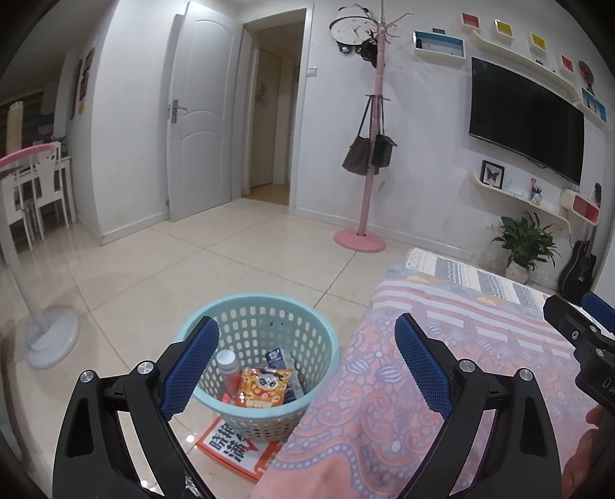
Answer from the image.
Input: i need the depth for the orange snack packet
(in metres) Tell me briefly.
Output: The distance from the camera to the orange snack packet is 0.36 m.
